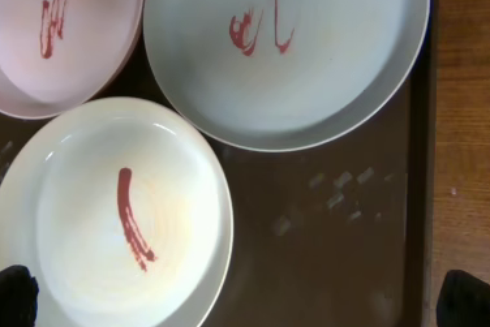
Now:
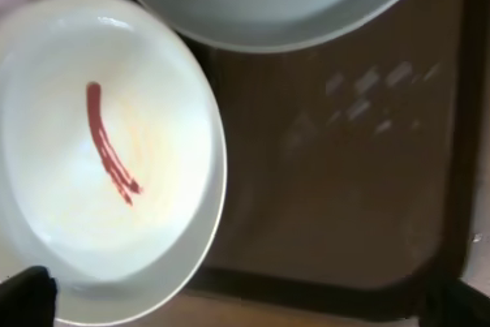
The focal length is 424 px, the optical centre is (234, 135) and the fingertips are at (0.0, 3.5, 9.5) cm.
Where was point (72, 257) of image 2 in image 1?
[84, 318]
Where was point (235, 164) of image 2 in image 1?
[236, 242]
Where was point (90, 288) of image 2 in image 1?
out of view
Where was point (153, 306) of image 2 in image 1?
out of view
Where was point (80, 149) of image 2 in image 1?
[106, 221]
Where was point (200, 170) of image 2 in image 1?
[208, 243]
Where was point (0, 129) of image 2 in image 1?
[38, 201]
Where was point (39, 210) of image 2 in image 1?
[60, 273]
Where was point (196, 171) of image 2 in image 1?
[204, 244]
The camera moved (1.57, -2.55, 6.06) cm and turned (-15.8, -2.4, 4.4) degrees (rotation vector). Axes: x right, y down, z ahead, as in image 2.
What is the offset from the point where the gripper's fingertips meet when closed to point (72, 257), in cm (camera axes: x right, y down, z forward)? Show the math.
Same point in image 1: (84, 318)
Lens distortion: small
Corrected for the turn = (84, 318) rotated by (15.8, 2.4, -4.4) degrees = (123, 199)
Parallax in y = 199 − 257 = -58 px
Pixels from centre = 199 − 135 = 64 px
Depth = (focal length × move down − pixels from centre × move ahead) / parallax = (424 × (-2.55) − 64 × 6.06) / (-58) = (-1081.2 − 387.84) / (-58) = -1469.04 / (-58) = 25.3 cm
Right of the camera = (x − centre x) × depth / focal length = (72 − 234) × 25.3 / 424 = -9.7 cm
Down from the camera = (y − centre y) × depth / focal length = (257 − 135) × 25.3 / 424 = 7.3 cm
From the fingertips = (right, down, depth) − fingertips = (-9.7, 7.3, 25.3) − (0.0, 3.5, 9.5) = (-9.7, 3.8, 15.8) cm
Between the fingers? no
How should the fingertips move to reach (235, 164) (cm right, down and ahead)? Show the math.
Same point in image 1: (236, 242)
Lens distortion: small
Corrected for the turn = (236, 242) rotated by (15.8, 2.4, -4.4) degrees = (257, 122)
Parallax in y = 122 − 164 = -42 px
Pixels from centre = 122 − 135 = -13 px
Depth = (focal length × move down − pixels from centre × move ahead) / parallax = (424 × (-2.55) − (-13) × 6.06) / (-42) = (-1081.2 − (-78.78)) / (-42) = -1002.42 / (-42) = 23.9 cm
Right of the camera = (x − centre x) × depth / focal length = (235 − 234) × 23.9 / 424 = 0.1 cm
Down from the camera = (y − centre y) × depth / focal length = (164 − 135) × 23.9 / 424 = 1.6 cm
From the fingertips = (right, down, depth) − fingertips = (0.1, 1.6, 23.9) − (0.0, 3.5, 9.5) = (0.1, -1.9, 14.4) cm
Between the fingers? no
